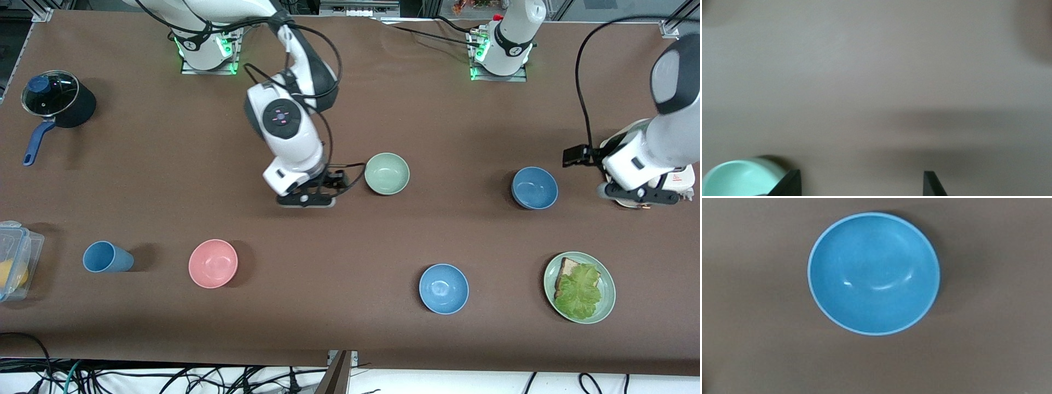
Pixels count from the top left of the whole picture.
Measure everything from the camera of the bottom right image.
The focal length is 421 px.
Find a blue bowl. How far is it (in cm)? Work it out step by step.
Pixel: (873, 272)
Edge pixels: (812, 295), (935, 253)
Apparent span = sqrt((935 - 812)^2 + (295 - 253)^2) = 130 px
Real span: about 13.5 cm
Distance from the camera = focal length * real span / apparent span = 421 * 13.5 / 130 = 43.7 cm
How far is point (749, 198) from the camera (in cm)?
45.4
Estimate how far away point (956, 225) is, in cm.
46.5
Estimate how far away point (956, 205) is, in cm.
45.8
